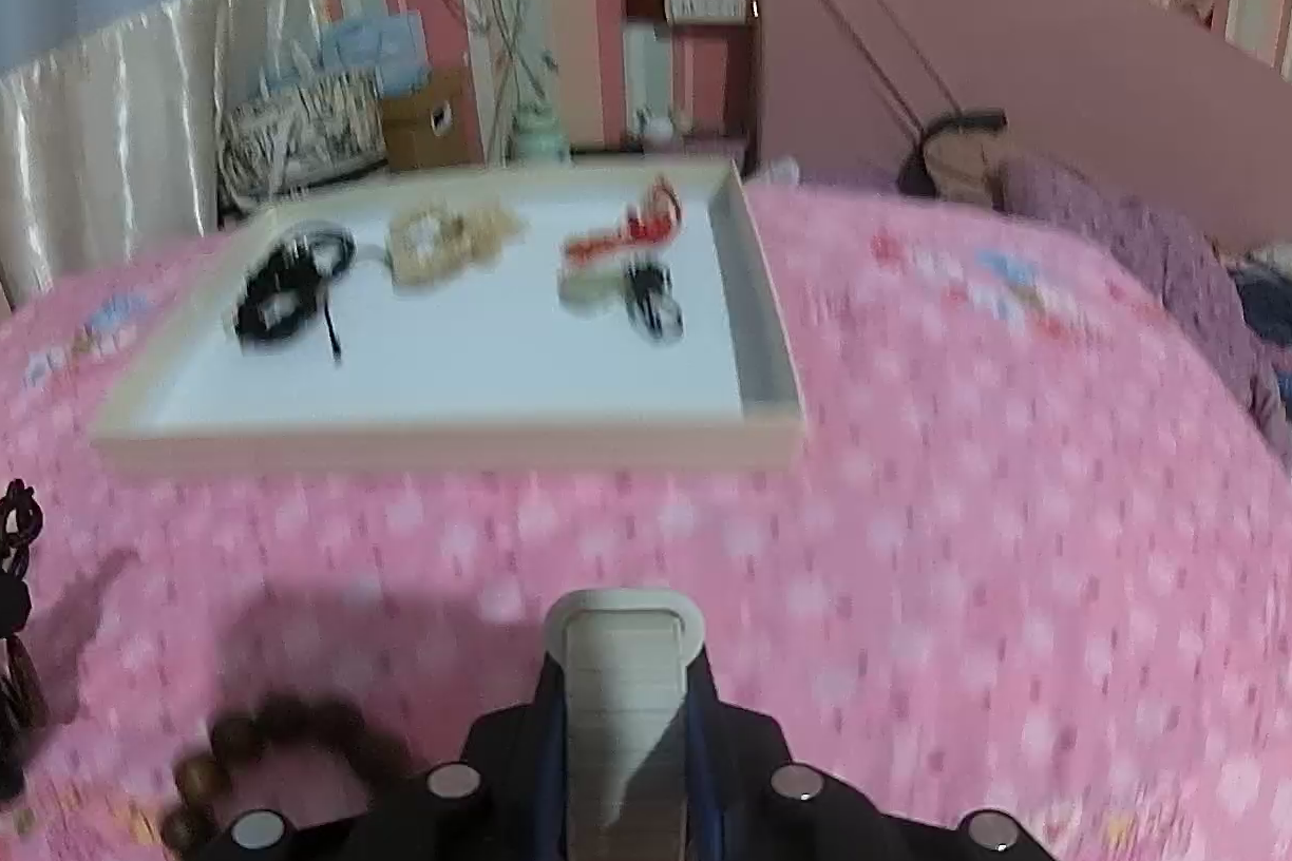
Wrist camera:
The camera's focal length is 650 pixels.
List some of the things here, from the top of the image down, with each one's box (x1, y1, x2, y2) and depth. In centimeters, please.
1. brown cardboard box: [379, 68, 473, 171]; 92.6 cm
2. white woven basket: [218, 70, 384, 211]; 73.6 cm
3. white tray: [92, 158, 803, 475]; 30.0 cm
4. red bracelet: [564, 176, 682, 266]; 37.0 cm
5. beige bracelet: [386, 204, 525, 287]; 36.3 cm
6. black cable: [233, 227, 356, 361]; 33.4 cm

